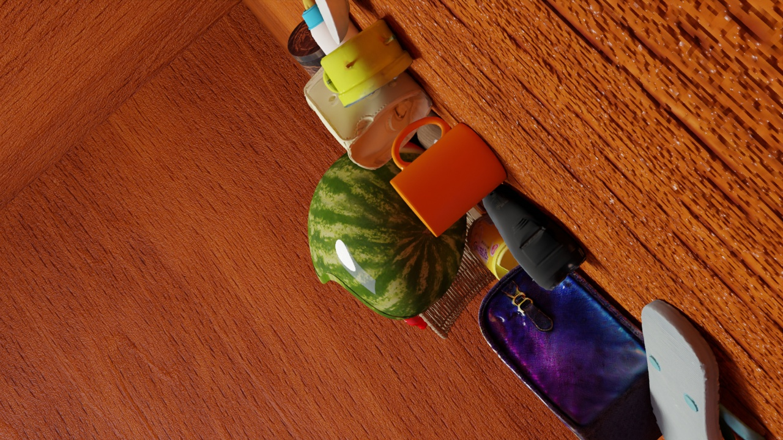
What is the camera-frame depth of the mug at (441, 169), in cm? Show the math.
Edge pixels: (406, 127), (474, 206)
Actual size across the line of sight: about 11.0 cm
Apparent size = sqrt((474 - 406)^2 + (206 - 127)^2) = 104 px
Focal length: about 560 px
Distance from the camera = focal length * actual size / apparent size = 560 * 11.0 / 104 = 59.2 cm
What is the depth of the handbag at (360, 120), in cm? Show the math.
Edge pixels: (310, 78), (391, 159)
Actual size across the line of sight: about 13.1 cm
Apparent size = sqrt((391 - 310)^2 + (159 - 78)^2) = 115 px
Distance from the camera = focal length * actual size / apparent size = 560 * 13.1 / 115 = 63.8 cm
